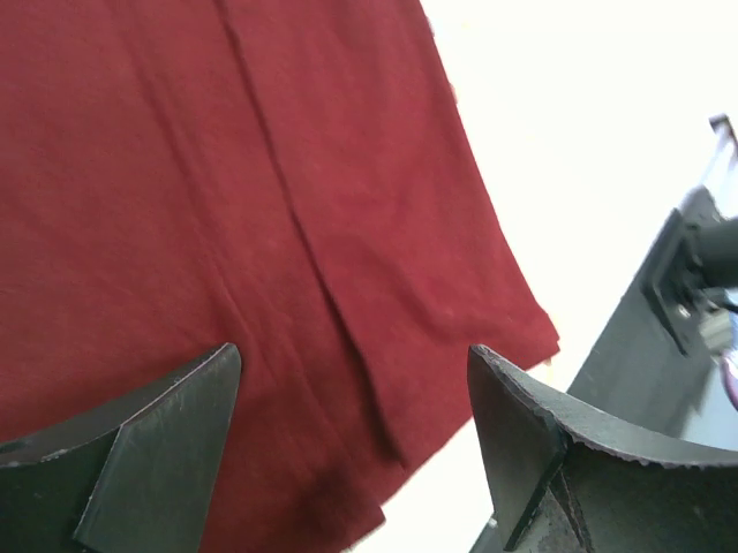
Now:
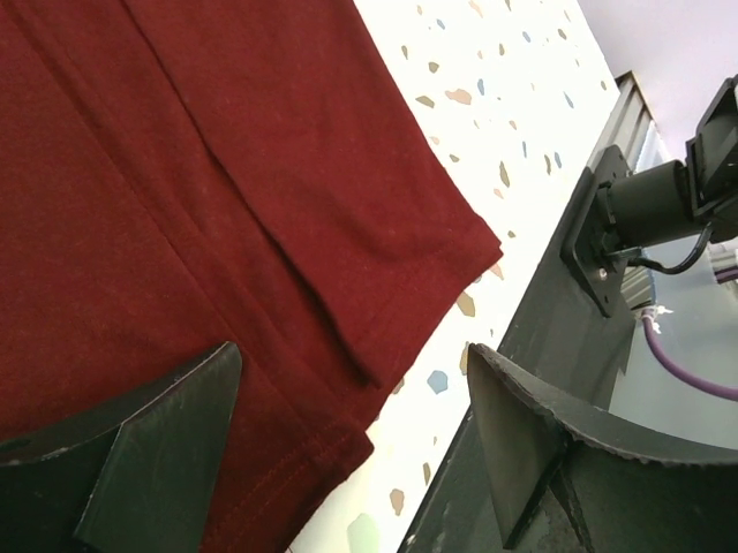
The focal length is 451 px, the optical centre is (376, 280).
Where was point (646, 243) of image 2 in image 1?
[731, 285]
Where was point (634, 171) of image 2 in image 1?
[725, 216]
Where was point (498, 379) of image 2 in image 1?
on the gripper
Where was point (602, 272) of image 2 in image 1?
[682, 312]
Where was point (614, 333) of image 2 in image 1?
[690, 373]
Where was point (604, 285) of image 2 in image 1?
[684, 322]
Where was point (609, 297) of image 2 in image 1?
[688, 336]
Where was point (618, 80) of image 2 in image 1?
[714, 124]
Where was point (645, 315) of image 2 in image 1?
[723, 358]
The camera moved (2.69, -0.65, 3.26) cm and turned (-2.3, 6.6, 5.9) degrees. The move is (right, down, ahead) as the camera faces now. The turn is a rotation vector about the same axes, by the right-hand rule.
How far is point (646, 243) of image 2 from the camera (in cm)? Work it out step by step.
Same point in image 1: (731, 285)
Lens distortion: small
Without the rotation = (731, 285) rotated by (2.3, -6.6, -5.9) degrees = (652, 236)
Parallax in y = 236 - 243 = -7 px, too small to triangulate
Depth by eye: about 36.8 cm
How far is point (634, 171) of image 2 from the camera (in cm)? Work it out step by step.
Same point in image 1: (725, 216)
Lens distortion: small
Without the rotation = (725, 216) rotated by (2.3, -6.6, -5.9) degrees = (642, 172)
Parallax in x = 642 - 634 = 8 px, too small to triangulate
Depth by eye: about 49.1 cm
